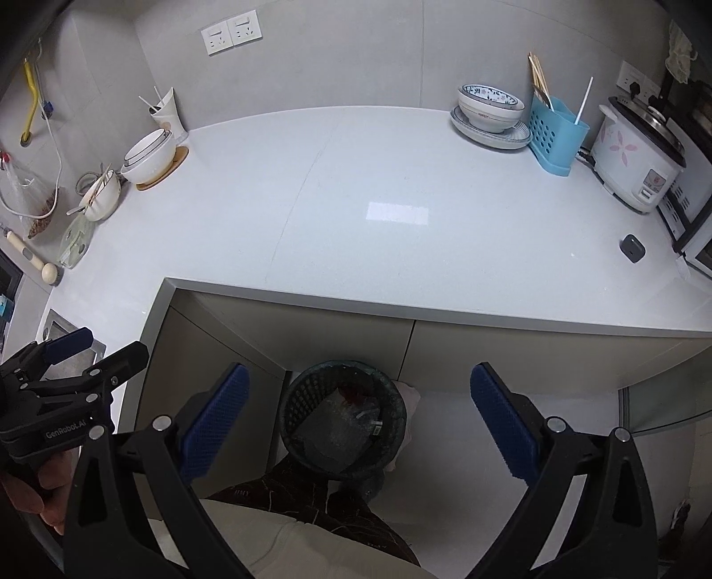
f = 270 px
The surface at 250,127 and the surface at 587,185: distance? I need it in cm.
About 83.5 centimeters.
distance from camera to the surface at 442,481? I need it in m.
Approximately 0.831 meters.
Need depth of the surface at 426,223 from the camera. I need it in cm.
37.9 centimeters from the camera.
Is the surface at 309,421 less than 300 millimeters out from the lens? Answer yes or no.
No.
